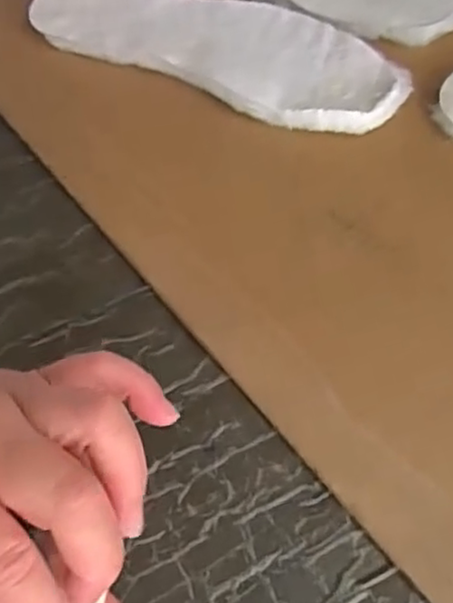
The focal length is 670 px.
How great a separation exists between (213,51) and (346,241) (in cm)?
18.2

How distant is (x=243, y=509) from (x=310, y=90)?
27.3cm

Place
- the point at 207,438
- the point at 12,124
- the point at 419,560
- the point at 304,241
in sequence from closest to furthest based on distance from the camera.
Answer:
the point at 419,560 < the point at 207,438 < the point at 304,241 < the point at 12,124

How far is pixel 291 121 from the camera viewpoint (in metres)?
0.444

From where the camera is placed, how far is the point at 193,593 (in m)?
0.329

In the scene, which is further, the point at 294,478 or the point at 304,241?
the point at 304,241

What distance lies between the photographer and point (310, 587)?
0.329 m

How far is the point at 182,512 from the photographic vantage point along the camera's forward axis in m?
0.348

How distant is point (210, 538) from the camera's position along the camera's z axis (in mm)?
341

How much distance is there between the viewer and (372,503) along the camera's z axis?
340mm

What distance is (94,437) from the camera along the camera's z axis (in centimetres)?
22.2

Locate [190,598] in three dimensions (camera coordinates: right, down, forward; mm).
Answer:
(-17, 143, 328)

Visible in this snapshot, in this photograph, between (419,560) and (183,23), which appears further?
(183,23)

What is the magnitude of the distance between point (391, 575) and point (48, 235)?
28.4 centimetres

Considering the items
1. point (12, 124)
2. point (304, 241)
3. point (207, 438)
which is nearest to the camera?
point (207, 438)

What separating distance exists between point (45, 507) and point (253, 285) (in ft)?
0.710

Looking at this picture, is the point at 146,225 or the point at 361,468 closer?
the point at 361,468

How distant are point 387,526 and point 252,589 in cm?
7.3

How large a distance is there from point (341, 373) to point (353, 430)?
0.032 meters

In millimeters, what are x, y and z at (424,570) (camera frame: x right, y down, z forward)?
(95, 129, 323)

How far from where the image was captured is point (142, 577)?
0.332m

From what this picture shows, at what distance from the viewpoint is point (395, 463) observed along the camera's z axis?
34.7cm

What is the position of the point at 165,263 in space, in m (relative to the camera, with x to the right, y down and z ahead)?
(-0.038, -0.024, 0.414)
